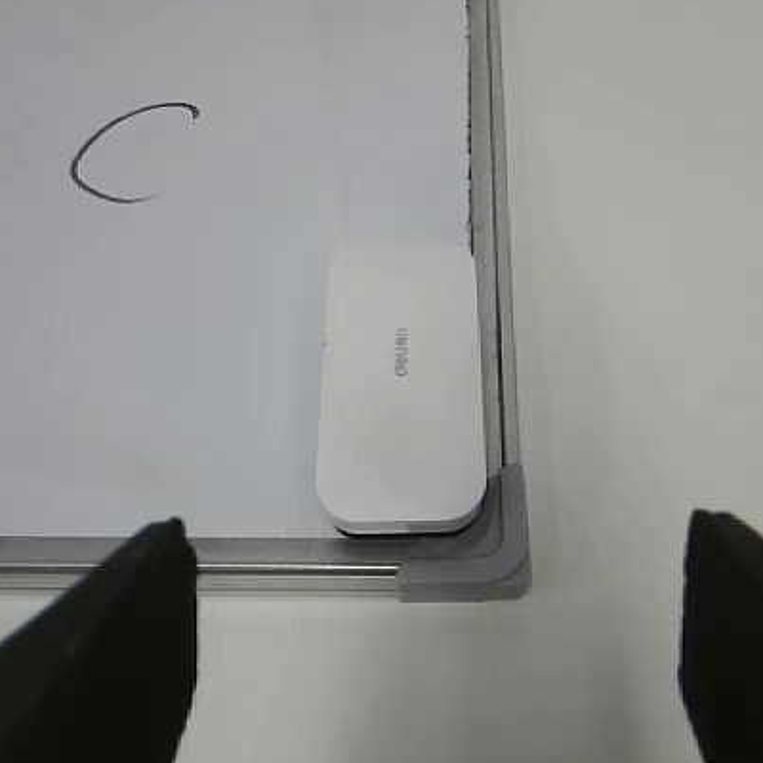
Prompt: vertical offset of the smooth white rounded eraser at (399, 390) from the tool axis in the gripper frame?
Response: down: 7.1 centimetres

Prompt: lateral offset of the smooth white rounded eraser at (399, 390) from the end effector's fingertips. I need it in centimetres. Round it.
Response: left: 1 centimetre

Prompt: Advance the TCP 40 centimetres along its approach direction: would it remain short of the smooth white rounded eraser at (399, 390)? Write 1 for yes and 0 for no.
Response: 0

